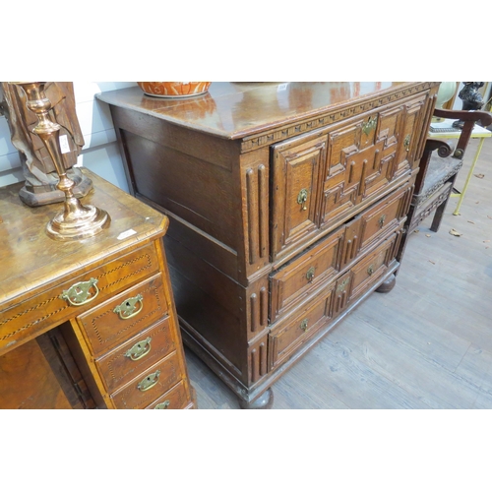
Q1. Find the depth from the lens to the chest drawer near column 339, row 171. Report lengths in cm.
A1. 158 centimetres

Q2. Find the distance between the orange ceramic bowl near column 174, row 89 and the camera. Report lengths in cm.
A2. 143 centimetres

